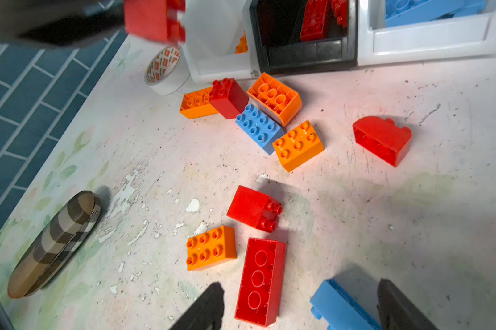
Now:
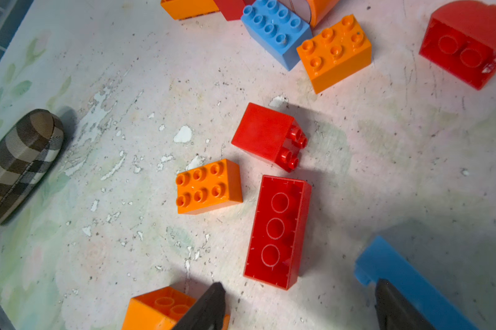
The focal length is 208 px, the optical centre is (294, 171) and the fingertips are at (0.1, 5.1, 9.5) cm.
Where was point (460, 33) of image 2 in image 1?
[372, 135]
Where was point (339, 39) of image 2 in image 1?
[299, 138]
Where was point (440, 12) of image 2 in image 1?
[358, 123]
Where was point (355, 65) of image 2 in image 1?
[313, 152]
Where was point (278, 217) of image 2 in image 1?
[260, 270]
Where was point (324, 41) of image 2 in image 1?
[289, 139]
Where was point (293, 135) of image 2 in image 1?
[269, 207]
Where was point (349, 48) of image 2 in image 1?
[305, 143]
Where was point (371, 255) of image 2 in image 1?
[321, 297]
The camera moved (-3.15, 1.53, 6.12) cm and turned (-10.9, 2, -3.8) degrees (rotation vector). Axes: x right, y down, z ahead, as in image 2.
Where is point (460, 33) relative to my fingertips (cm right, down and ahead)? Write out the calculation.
Same point in image 1: (372, 135)
Lens distortion: small
With the camera's turn undone = (372, 135) rotated by (10.9, -2, 3.8) degrees = (371, 98)
Disparity in x = 371 - 460 = -89 px
Pixels from centre = 371 - 294 = 77 px
Depth = (focal length * move right - pixels from centre * move ahead) / disparity = (208 * (-3.15) - 77 * 6.12) / (-89) = (-655.2 - 471.24) / (-89) = -1126.44 / (-89) = 12.7 cm
Right of the camera ≈ 10.1 cm
Down from the camera ≈ -7.9 cm
Offset = (right, down, depth) - fingertips = (10.1, -7.9, 12.7) - (0.1, 5.1, 9.5) = (10.0, -13.0, 3.2) cm
Would the fingertips close on that exact spot? no
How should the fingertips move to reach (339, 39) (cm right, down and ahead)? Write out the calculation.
Same point in image 1: (299, 138)
Lens distortion: small, but non-square pixels can throw off triangulation
Depth by eye ≈ 15.5 cm
Right of the camera ≈ 3.4 cm
Down from the camera ≈ -9.1 cm
Offset = (right, down, depth) - fingertips = (3.4, -9.1, 15.5) - (0.1, 5.1, 9.5) = (3.3, -14.2, 6.0) cm
Would the fingertips close on that exact spot? no
